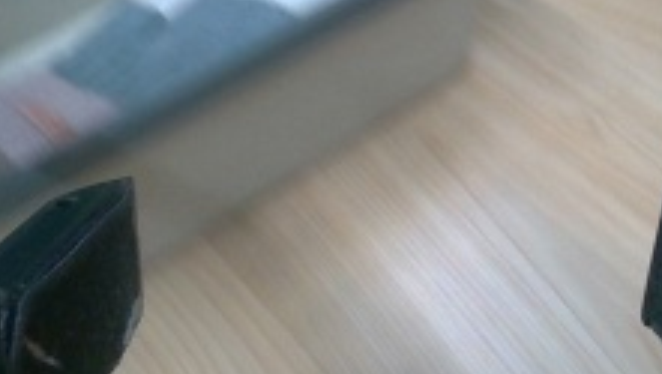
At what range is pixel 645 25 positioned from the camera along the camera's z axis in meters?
0.318

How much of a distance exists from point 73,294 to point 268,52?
0.498ft

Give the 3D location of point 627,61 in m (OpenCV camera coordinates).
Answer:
(0.139, -0.059, 0.305)

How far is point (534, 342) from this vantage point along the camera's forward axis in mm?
232

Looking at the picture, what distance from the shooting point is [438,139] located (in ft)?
0.958

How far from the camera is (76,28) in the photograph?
367mm

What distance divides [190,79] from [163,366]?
11.0 cm

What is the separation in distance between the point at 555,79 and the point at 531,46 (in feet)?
0.082

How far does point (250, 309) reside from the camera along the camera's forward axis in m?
0.253

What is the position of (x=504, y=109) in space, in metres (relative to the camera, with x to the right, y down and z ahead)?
(0.079, -0.036, 0.298)

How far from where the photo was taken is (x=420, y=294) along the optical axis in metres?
0.248

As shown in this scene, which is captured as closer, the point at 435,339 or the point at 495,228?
the point at 435,339

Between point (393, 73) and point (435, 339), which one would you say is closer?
point (435, 339)

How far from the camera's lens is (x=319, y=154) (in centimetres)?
28.4

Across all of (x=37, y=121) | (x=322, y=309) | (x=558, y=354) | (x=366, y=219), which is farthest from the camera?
(x=37, y=121)

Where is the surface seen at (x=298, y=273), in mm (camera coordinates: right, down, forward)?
(-13, 35, 260)

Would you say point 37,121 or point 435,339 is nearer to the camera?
point 435,339

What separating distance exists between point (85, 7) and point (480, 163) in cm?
23.8

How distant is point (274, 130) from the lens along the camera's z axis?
252mm

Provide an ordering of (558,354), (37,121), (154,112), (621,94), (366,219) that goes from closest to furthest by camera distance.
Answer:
(154,112) → (558,354) → (366,219) → (621,94) → (37,121)

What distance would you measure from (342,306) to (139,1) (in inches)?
8.19

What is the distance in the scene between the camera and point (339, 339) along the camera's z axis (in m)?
0.242
